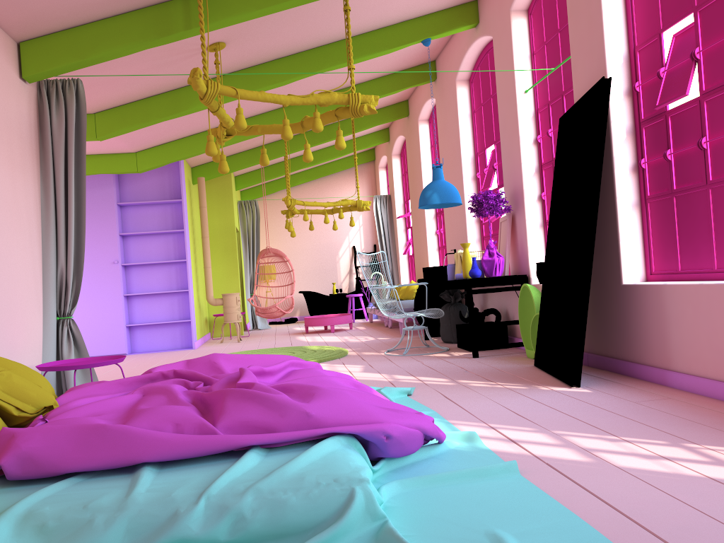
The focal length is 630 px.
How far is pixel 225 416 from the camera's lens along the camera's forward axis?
2547 millimetres

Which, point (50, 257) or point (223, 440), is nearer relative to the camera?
point (223, 440)

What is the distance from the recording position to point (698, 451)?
2.82 m

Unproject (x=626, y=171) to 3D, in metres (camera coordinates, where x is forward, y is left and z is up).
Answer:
(4.82, -2.03, 0.82)

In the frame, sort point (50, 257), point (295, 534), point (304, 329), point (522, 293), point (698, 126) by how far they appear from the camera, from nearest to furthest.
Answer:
point (295, 534), point (698, 126), point (50, 257), point (522, 293), point (304, 329)

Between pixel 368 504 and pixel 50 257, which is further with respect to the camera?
pixel 50 257

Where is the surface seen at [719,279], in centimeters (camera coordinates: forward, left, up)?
(403, -230, -1)

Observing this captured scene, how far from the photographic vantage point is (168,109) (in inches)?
276

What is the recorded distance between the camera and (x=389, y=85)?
9.41m

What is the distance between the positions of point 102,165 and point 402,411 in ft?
24.3

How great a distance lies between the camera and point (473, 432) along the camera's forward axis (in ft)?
10.8

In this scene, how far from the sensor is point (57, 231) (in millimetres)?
5182

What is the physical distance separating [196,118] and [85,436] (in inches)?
263

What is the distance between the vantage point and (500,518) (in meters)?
2.22

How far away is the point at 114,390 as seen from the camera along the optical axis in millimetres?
3322

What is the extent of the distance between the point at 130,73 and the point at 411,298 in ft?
19.3

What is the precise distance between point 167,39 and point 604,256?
3.95 m

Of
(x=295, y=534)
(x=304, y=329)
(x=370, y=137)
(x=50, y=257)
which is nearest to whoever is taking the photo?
(x=295, y=534)

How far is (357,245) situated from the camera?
615 inches

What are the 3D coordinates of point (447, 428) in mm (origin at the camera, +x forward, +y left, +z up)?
(3583, -487, -853)

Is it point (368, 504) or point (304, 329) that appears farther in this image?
point (304, 329)

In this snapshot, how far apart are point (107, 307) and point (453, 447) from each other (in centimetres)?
775

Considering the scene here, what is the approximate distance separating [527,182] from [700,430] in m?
3.85
